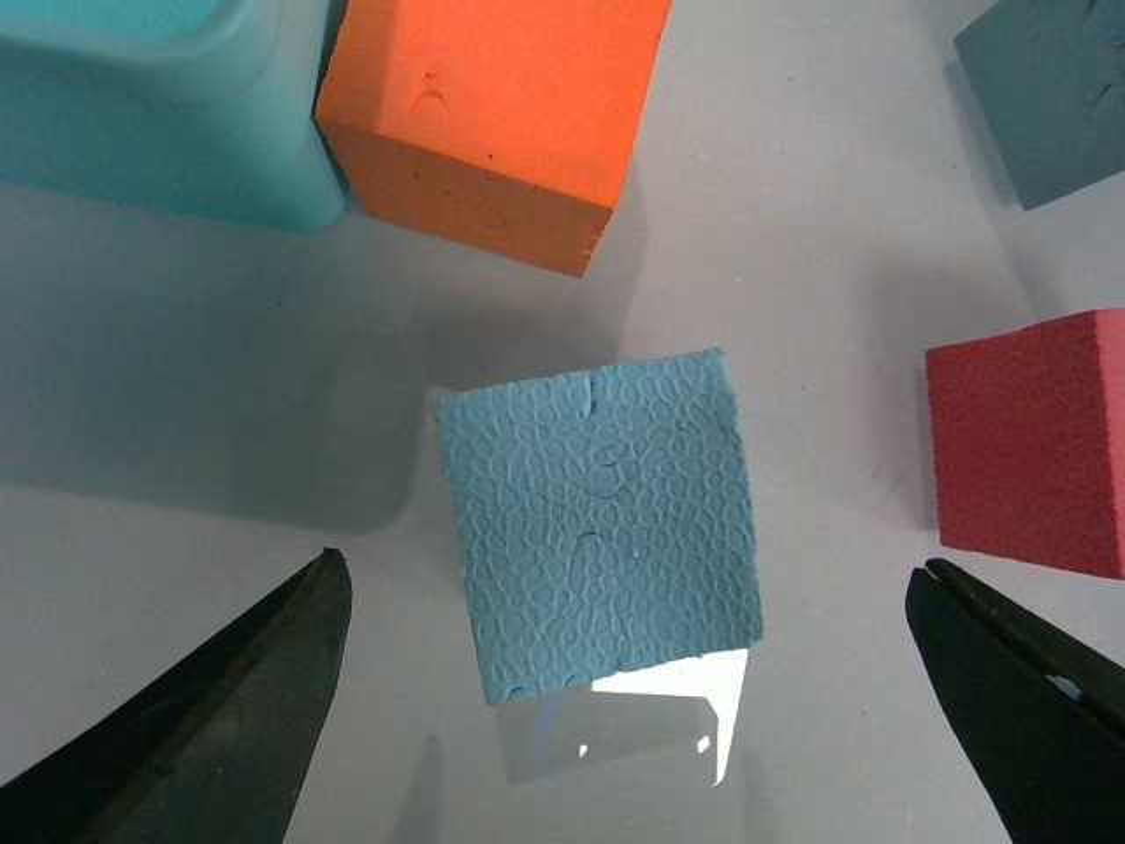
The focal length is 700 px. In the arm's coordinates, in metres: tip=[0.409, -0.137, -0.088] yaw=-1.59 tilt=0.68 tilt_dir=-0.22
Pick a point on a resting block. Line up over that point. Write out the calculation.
Resting block: pixel (600, 484)
Where the gripper would land: (582, 568)
Offset right in the image ≈ 0.003 m
Offset up in the image ≈ 0.015 m
Image right, in the arm's axes = (cos(yaw), sin(yaw)) = (cos(-1.59), sin(-1.59)) = (-0.019, -1.000)
Image up, in the arm's axes = (-sin(yaw), cos(yaw)) = (1.000, -0.019)
Move = offset right × image right + offset up × image up = 0.003 × (-0.019, -1.000) + 0.015 × (1.000, -0.019) = (0.015, -0.003) m
Goal = tip + move = (0.409, -0.137) + (0.015, -0.003) = (0.424, -0.140) m
Length of the move = √(0.015² + (-0.003)²) = 0.015 m
Lined up already (within 0.02 m)? 0.015 < 0.02, so yes
